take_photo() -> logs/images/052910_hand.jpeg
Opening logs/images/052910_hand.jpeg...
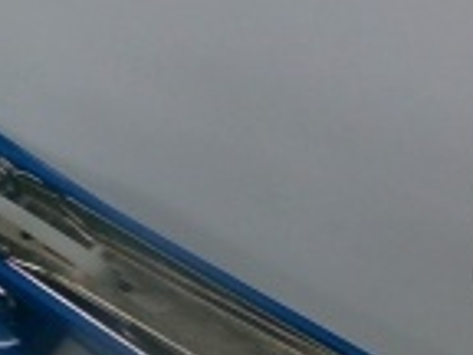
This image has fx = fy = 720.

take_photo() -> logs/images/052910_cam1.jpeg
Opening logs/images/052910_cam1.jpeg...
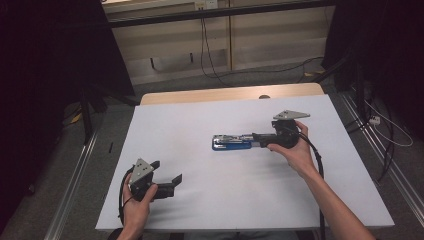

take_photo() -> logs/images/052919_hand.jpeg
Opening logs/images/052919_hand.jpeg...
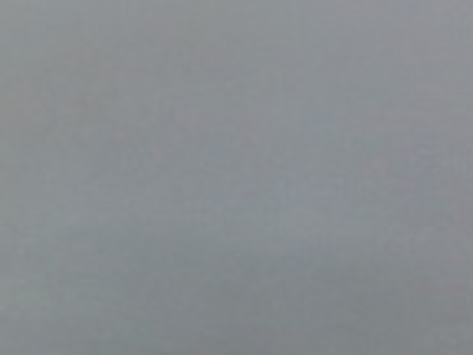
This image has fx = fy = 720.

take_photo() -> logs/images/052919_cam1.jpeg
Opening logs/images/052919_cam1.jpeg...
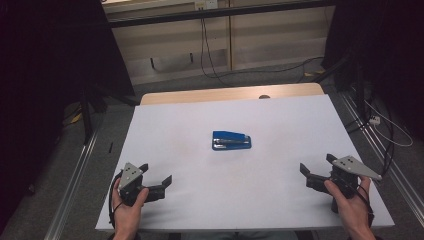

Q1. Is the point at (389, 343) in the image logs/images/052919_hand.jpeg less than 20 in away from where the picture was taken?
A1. Yes.

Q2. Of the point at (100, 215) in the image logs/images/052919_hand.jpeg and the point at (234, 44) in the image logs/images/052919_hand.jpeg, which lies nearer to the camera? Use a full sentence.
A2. Checking the point at (100, 215) in the image logs/images/052919_hand.jpeg against the point at (234, 44) in the image logs/images/052919_hand.jpeg, the one with less depth is the point at (100, 215) in the image logs/images/052919_hand.jpeg.

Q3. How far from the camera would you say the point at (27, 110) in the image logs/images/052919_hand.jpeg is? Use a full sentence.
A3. The scene depth at the point at (27, 110) in the image logs/images/052919_hand.jpeg is 8.9 in.

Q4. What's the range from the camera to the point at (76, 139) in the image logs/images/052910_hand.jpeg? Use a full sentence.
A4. The picture puts the point at (76, 139) in the image logs/images/052910_hand.jpeg at a depth of 8.0 in.

